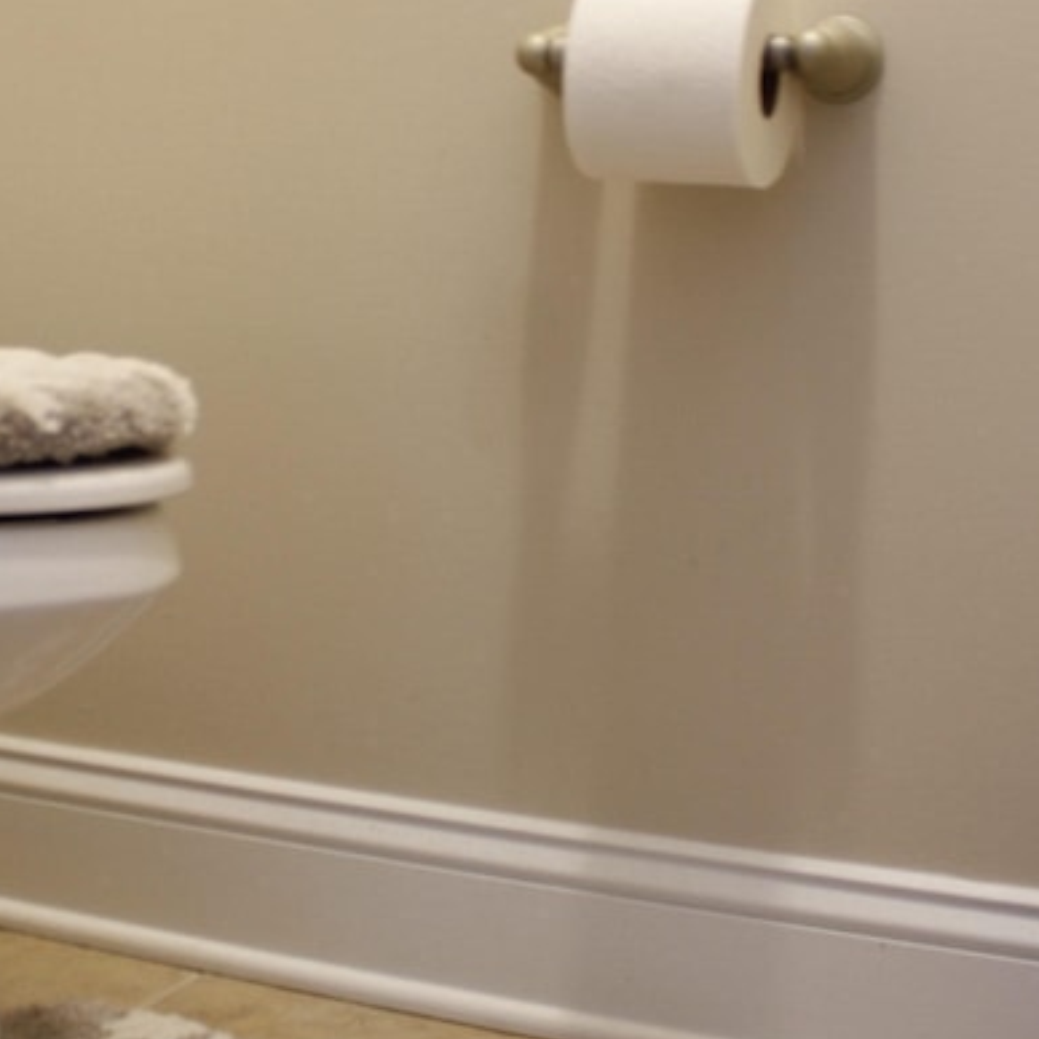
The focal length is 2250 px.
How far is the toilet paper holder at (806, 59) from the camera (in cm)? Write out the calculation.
Edge pixels: (516, 66), (883, 48)
Physical size ≈ 20.7 cm
Apparent size = √((883 - 516)² + (66 - 48)²) = 367 px
Distance from the camera = focal length × physical size / apparent size = 2250 × 20.7 / 367 = 126.9 cm
